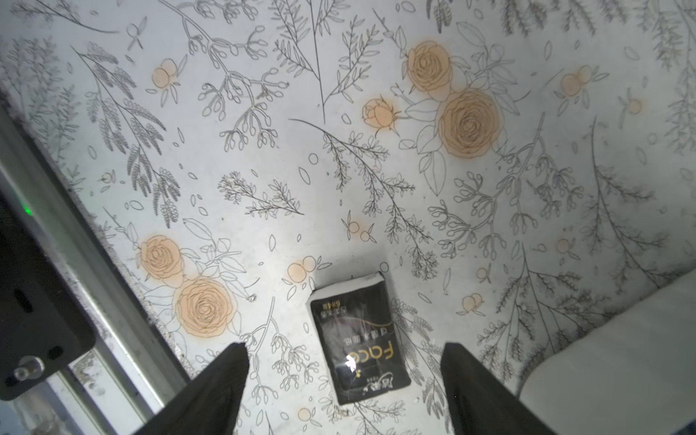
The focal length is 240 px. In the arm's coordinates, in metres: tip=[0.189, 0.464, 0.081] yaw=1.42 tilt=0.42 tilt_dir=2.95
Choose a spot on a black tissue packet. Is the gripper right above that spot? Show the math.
Black tissue packet: at (359, 339)
Going straight down, the gripper lands at: (344, 310)
Offset right in the image ~ 0.008 m
Offset up in the image ~ -0.016 m
Image right, in the arm's axes = (cos(yaw), sin(yaw)) = (cos(1.42), sin(1.42)) = (0.150, 0.989)
Image up, in the arm's axes = (-sin(yaw), cos(yaw)) = (-0.989, 0.150)
Move = offset right * image right + offset up * image up = 0.008 * (0.150, 0.989) + (-0.016) * (-0.989, 0.150) = (0.017, 0.006) m
Target = tip + move = (0.189, 0.464) + (0.017, 0.006) = (0.206, 0.470) m
Distance to move = sqrt(0.017**2 + 0.006**2) = 0.018 m
Lined up (within 0.02 m)? 0.018 < 0.02, so yes
